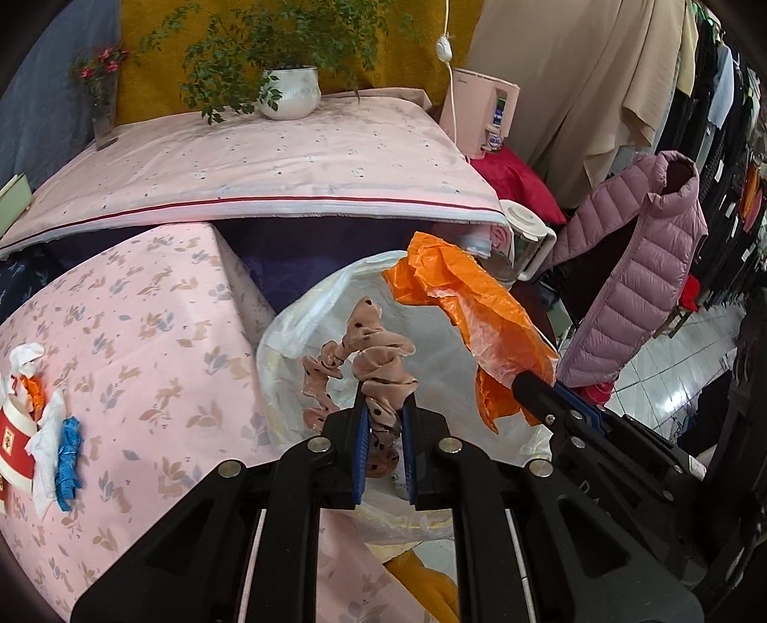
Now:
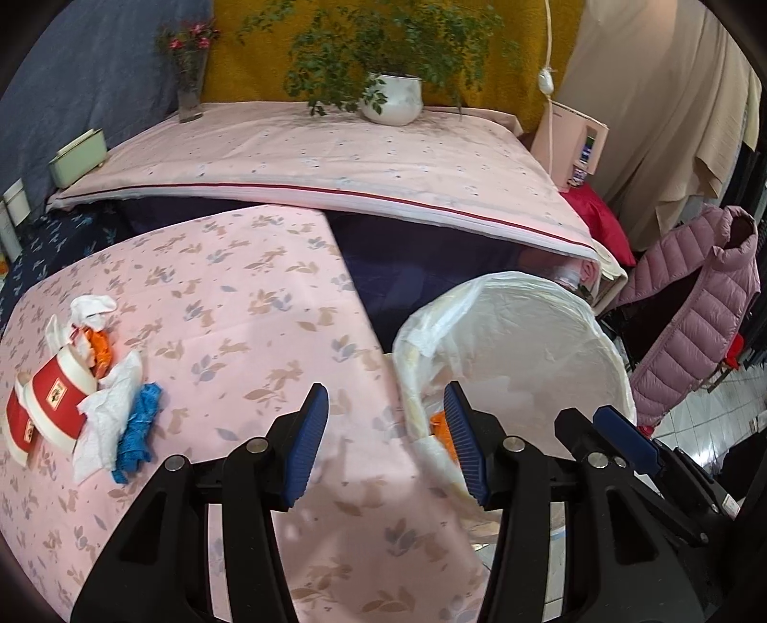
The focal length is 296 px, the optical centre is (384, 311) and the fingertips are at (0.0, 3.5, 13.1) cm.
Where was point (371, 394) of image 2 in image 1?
[240, 403]
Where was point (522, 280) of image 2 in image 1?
[399, 260]
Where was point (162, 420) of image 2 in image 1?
[84, 450]
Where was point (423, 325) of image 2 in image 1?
[284, 326]
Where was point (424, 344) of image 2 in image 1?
[285, 346]
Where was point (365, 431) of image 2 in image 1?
[236, 440]
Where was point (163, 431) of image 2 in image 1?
[87, 459]
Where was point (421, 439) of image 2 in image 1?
[281, 445]
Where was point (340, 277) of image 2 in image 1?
[217, 288]
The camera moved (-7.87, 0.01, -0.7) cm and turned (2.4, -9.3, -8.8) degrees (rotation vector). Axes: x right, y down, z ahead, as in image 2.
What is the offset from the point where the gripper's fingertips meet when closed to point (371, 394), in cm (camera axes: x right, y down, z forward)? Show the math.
Match in image 1: (240, 403)
Lens distortion: too large to triangulate
Depth by eye ≈ 22.2 cm
Right of the camera ≈ -1.0 cm
Down from the camera ≈ 6.5 cm
Offset = (right, down, depth) − fingertips = (-1.0, 6.5, 22.2) − (0.0, 3.5, 13.1) = (-1.0, 3.0, 9.1) cm
Between the fingers? no
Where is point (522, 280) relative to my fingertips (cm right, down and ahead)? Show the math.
Match in image 1: (399, 260)
Lens distortion: too large to triangulate
Depth by eye ≈ 30.0 cm
Right of the camera ≈ 15.3 cm
Down from the camera ≈ -3.4 cm
Offset = (right, down, depth) − fingertips = (15.3, -3.4, 30.0) − (0.0, 3.5, 13.1) = (15.3, -6.9, 16.9) cm
Between the fingers? no
